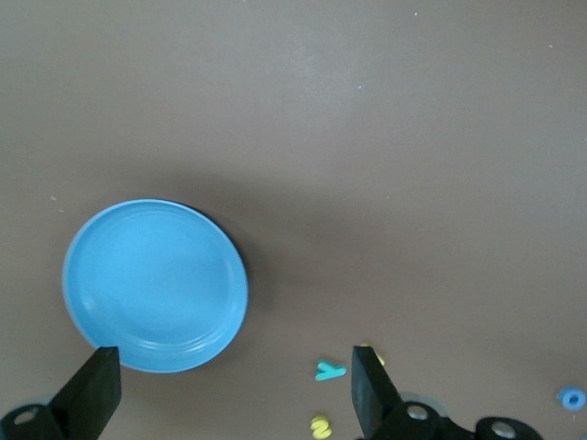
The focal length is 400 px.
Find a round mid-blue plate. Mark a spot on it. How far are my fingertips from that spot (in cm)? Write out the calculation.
Where the fingertips would meet: pixel (236, 355), depth ≈ 16.4 cm
Round mid-blue plate: pixel (154, 277), depth ≈ 44.0 cm
Forward = object depth - fingertip depth = 44.0 - 16.4 = 27.6 cm
Right of the fingertips ≈ -10.8 cm
Down from the fingertips ≈ 1.7 cm
Distance = √(forward² + right² + down²) = √(27.6² + (-10.8)² + 1.7²) = 29.7 cm
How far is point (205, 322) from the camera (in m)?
0.449
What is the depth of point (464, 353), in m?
0.450
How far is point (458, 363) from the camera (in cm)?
45.3
